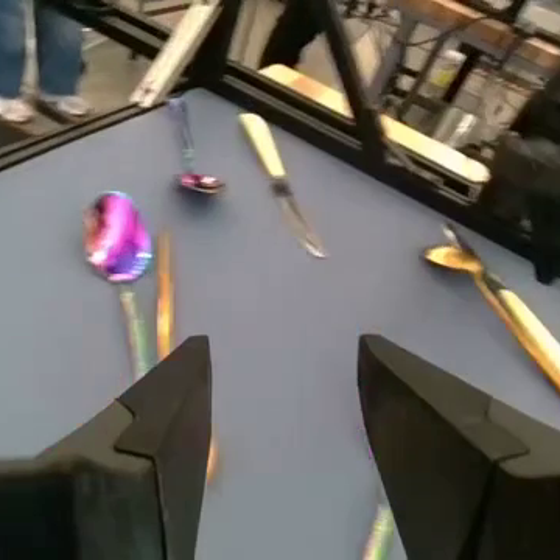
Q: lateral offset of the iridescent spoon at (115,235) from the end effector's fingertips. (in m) left by 0.087
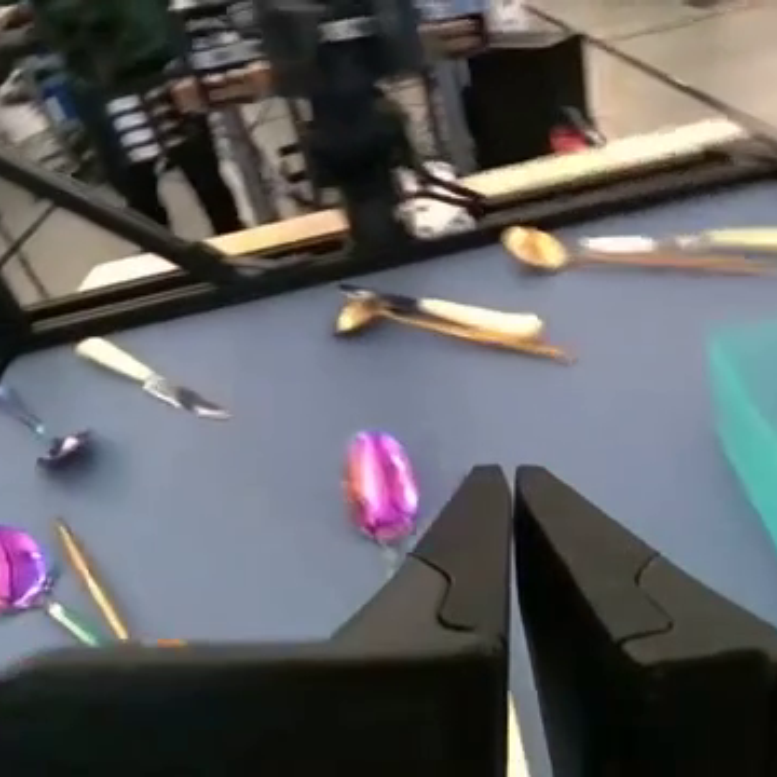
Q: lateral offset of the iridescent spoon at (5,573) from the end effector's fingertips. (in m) left by 0.248
